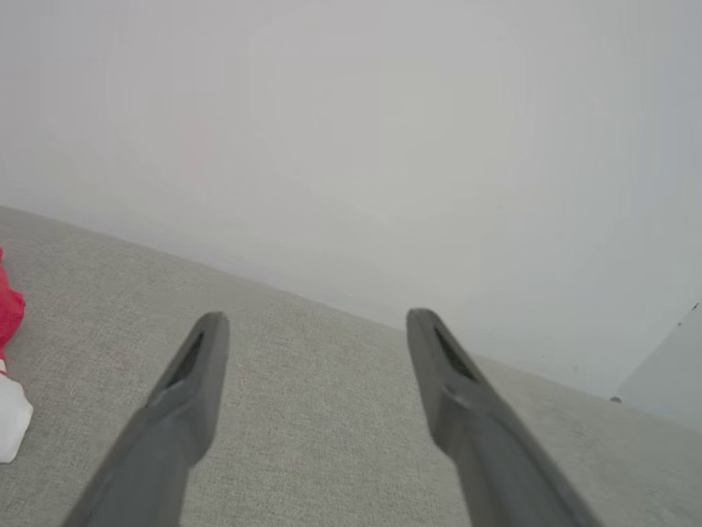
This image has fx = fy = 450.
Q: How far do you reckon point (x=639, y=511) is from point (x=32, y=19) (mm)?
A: 736mm
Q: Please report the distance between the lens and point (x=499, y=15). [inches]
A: 19.7in
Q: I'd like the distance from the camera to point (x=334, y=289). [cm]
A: 64.2cm
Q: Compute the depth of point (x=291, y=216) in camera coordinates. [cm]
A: 58.3cm
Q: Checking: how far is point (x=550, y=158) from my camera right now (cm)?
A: 59.0cm
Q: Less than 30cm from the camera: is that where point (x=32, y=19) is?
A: No
